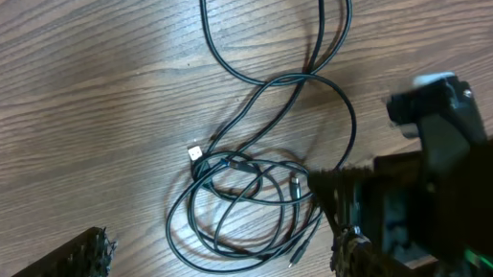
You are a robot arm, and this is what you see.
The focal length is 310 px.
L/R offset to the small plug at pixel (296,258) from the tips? right: 3.6 inches
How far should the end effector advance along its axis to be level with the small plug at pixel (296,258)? 8.6 inches
